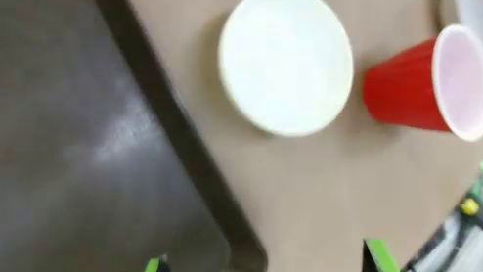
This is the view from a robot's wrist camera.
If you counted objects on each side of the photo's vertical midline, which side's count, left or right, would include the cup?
right
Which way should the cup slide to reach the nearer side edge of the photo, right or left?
right
